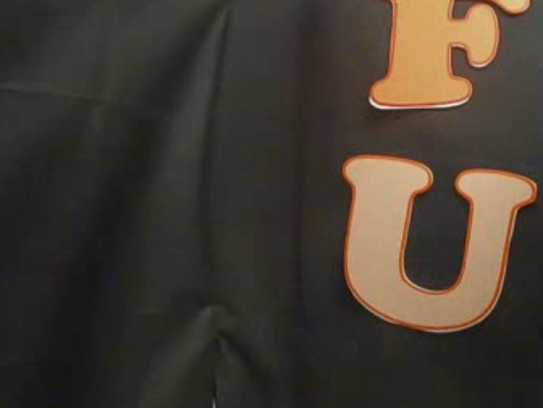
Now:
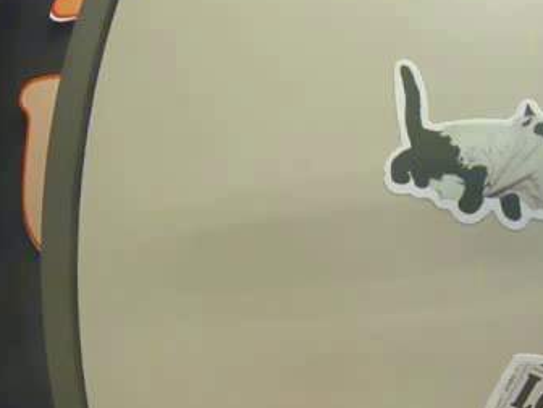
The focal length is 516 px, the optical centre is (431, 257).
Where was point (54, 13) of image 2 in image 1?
[373, 99]
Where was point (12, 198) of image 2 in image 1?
[336, 250]
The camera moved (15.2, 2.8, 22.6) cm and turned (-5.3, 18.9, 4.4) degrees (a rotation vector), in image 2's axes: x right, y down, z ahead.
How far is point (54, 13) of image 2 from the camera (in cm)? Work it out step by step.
Same point in image 1: (373, 99)
Lens distortion: too large to triangulate
Estimated depth ≈ 52.1 cm
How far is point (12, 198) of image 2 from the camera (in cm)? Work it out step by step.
Same point in image 1: (336, 250)
Lens distortion: too large to triangulate
Estimated depth ≈ 55.3 cm
